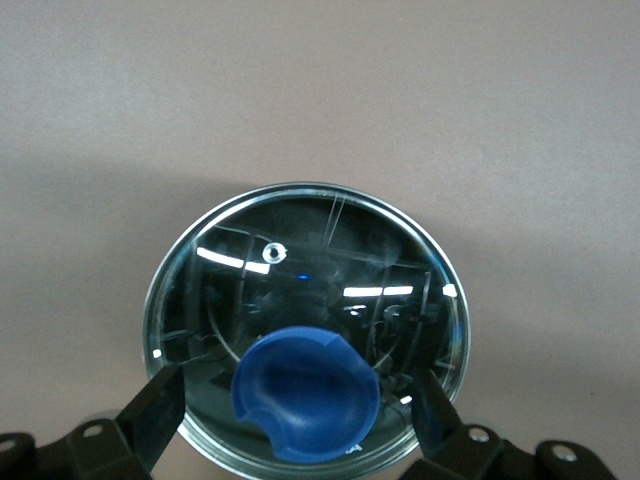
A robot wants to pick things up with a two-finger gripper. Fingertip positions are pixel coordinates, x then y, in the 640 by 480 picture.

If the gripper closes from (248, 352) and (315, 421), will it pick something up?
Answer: No

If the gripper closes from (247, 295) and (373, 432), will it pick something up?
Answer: Yes

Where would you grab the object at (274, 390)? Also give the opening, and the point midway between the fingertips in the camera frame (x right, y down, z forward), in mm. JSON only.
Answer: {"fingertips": [[229, 343], [397, 386]], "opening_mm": 82, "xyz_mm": [-5, 57, 184]}

